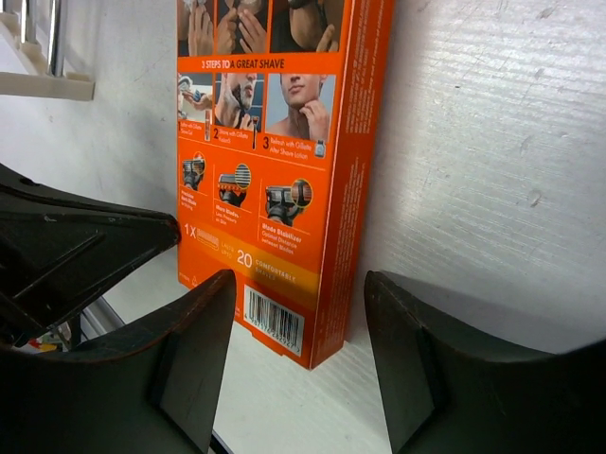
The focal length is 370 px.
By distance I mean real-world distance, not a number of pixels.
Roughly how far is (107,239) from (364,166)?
0.134 metres

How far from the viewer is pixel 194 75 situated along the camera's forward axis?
0.538 feet

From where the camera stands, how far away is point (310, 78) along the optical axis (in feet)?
0.403

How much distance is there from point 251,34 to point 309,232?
76mm

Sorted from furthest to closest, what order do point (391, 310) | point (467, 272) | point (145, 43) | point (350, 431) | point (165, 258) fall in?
1. point (165, 258)
2. point (145, 43)
3. point (350, 431)
4. point (467, 272)
5. point (391, 310)

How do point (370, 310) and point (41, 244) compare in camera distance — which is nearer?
point (370, 310)

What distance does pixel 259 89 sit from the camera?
0.454 ft

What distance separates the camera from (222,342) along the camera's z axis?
127 mm

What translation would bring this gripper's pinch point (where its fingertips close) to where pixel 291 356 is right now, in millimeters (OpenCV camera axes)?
(-1, 34, 0)

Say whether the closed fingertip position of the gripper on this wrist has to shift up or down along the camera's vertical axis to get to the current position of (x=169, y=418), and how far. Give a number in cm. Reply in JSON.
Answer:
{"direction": "down", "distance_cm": 2.2}

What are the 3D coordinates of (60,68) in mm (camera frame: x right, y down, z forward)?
(-177, -116, 271)

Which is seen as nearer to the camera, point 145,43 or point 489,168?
point 489,168

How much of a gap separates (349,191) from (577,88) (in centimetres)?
7.1

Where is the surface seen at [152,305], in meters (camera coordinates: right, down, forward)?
(-0.115, 0.062, 0.288)

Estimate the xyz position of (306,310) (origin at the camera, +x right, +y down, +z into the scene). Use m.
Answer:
(0.002, 0.032, 0.141)

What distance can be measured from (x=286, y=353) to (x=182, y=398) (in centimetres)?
6.9

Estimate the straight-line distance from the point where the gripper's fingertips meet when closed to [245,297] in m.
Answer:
0.029

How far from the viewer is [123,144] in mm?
274

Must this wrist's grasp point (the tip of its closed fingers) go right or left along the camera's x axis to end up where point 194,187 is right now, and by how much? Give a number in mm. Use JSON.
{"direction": "left", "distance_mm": 48}

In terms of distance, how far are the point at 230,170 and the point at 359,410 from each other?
0.122 m

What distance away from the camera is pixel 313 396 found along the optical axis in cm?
18.7

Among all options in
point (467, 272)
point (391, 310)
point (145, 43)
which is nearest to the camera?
point (391, 310)

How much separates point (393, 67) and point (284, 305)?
98mm

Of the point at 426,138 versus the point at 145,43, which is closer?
the point at 426,138

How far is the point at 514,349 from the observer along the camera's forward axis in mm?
68

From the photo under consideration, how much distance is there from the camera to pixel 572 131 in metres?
0.101

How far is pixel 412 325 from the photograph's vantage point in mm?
86
